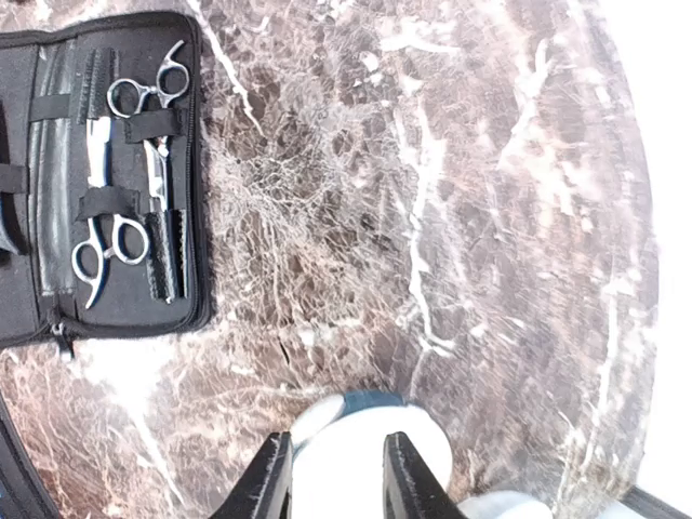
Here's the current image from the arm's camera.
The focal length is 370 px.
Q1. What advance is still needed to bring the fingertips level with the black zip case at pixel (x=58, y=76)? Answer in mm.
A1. around 158 millimeters

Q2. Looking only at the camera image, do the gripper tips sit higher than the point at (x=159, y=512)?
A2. yes

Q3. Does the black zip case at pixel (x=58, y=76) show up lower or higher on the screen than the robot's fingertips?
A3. higher

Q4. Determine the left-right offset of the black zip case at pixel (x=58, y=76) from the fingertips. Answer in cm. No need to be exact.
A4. 19 centimeters left

